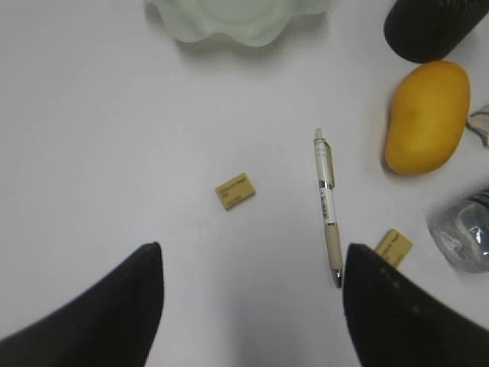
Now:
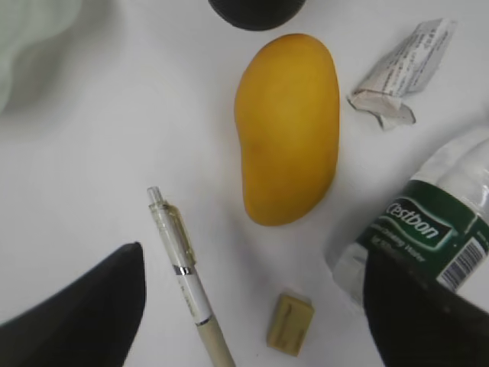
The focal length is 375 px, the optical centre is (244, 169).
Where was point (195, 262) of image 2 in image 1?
[334, 185]
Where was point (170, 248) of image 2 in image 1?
[322, 169]
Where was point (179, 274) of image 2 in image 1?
[323, 187]
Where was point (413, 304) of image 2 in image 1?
on the gripper
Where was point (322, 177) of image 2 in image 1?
[452, 143]
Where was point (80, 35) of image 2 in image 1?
[300, 30]
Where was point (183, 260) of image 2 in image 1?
[328, 178]
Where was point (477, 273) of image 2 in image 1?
out of view
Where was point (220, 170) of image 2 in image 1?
[366, 135]
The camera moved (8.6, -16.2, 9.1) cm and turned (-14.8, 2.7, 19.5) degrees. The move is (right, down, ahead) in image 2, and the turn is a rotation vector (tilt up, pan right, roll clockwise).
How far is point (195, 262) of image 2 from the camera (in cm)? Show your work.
Same point in image 1: (334, 185)
Lens distortion: small
With the camera's turn undone = (334, 185) rotated by (14.8, -2.7, -19.5) degrees = (302, 60)
Disparity in y = 60 - 262 = -202 px
Pixels from centre = 60 - 169 = -109 px
Depth = (focal length · move down - pixels from centre · move ahead) / disparity = (375 · (-16.2) - (-109) · 9.1) / (-202) = (-6075 - (-991.9)) / (-202) = -5083.1 / (-202) = 25.2 cm
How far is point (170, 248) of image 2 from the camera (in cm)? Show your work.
Same point in image 1: (322, 169)
Lens distortion: small
With the camera's turn undone = (322, 169) rotated by (14.8, -2.7, -19.5) degrees = (285, 48)
Disparity in y = 48 - 248 = -200 px
Pixels from centre = 48 - 169 = -121 px
Depth = (focal length · move down - pixels from centre · move ahead) / disparity = (375 · (-16.2) - (-121) · 9.1) / (-200) = (-6075 - (-1101.1)) / (-200) = -4973.9 / (-200) = 24.9 cm
